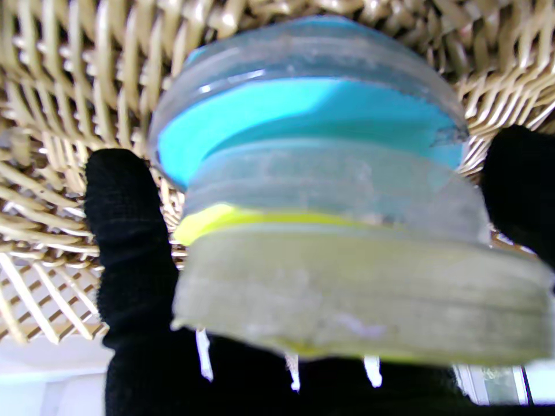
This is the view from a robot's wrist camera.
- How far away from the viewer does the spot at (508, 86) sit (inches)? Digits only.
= 3.4
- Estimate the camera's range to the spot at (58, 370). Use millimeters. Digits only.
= 349
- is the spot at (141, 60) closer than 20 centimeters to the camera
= yes
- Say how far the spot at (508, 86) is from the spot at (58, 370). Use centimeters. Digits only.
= 44.5
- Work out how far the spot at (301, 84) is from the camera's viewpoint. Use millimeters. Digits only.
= 63
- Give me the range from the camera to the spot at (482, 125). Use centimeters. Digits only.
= 10.2
